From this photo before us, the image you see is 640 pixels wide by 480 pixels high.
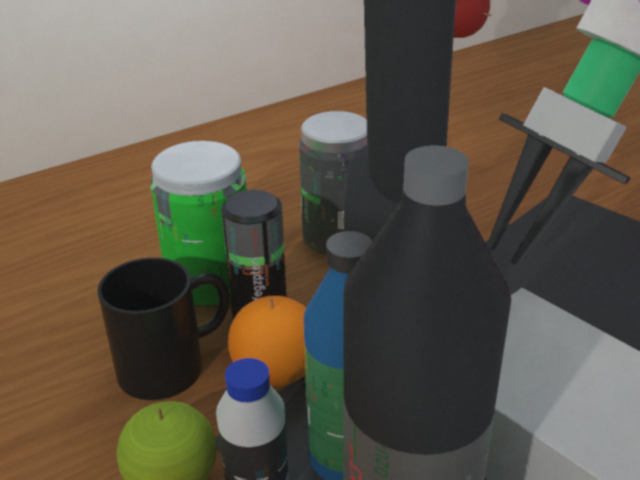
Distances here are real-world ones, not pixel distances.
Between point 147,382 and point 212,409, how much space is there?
0.194 feet

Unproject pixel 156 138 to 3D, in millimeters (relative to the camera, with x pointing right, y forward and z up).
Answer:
(-225, 1085, 140)

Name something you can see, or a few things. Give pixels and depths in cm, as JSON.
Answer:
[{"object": "bottle", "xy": [424, 334], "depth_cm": 38.1}, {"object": "can", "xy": [253, 247], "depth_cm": 67.9}]

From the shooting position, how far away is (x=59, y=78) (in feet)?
3.194

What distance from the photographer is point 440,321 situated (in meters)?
0.380

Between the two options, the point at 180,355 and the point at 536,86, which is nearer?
the point at 180,355

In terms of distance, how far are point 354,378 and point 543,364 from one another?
0.228 meters

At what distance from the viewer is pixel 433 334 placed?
15.00 inches

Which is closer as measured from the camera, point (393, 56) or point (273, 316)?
point (393, 56)

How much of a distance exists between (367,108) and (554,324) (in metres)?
0.229

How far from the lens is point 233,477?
0.568 m

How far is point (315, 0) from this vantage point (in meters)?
1.132

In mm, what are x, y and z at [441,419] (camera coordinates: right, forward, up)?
(63, 410, -93)

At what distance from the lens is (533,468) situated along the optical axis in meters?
0.553

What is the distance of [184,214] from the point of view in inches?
28.09

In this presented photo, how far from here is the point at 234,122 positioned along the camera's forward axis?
3.683 ft

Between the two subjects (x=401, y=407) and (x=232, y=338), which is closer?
(x=401, y=407)

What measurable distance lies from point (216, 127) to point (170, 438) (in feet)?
2.066
